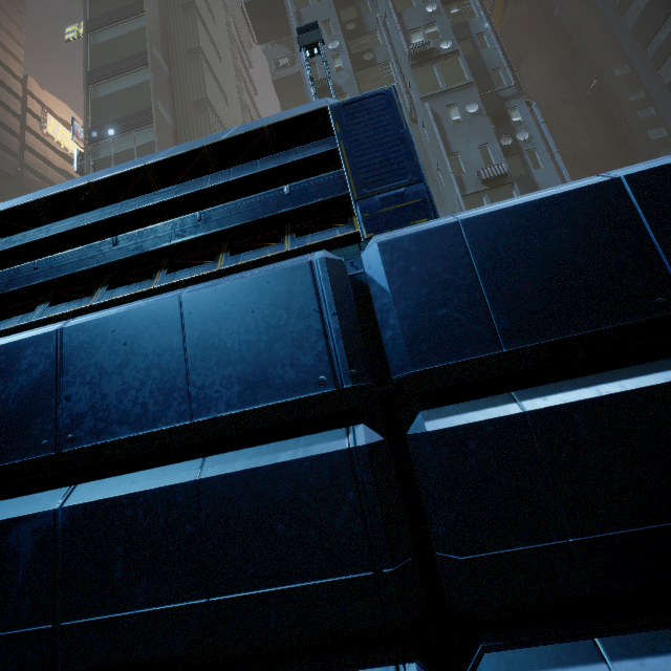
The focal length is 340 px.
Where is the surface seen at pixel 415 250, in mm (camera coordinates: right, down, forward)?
(398, -424, 1663)

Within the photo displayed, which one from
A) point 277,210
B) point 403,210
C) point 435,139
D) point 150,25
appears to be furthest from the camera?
point 150,25

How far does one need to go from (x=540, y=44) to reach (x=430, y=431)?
47.8 metres

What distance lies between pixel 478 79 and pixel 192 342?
25.7m

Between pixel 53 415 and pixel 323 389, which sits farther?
pixel 53 415

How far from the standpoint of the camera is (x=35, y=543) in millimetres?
1637

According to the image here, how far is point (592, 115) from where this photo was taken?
30.2m

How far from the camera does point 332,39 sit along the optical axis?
20125 mm

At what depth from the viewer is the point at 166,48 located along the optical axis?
1186 inches

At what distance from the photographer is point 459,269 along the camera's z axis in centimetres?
160

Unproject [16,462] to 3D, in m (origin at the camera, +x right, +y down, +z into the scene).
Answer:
(-1.67, 0.67, 1.76)

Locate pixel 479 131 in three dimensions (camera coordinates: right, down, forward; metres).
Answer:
(7.56, -10.69, 17.59)

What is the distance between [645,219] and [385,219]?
130cm

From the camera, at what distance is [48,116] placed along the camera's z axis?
4681cm

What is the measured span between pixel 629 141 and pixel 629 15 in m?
11.0

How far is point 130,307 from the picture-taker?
6.17 ft

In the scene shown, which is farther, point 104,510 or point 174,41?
point 174,41

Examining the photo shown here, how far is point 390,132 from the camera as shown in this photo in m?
2.35

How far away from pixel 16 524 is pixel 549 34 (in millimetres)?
49127

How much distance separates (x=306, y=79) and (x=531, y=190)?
1434 centimetres

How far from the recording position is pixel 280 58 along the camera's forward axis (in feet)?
102

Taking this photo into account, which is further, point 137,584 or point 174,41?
point 174,41

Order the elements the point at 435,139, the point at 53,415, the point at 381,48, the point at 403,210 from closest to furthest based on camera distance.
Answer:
the point at 53,415 < the point at 403,210 < the point at 435,139 < the point at 381,48
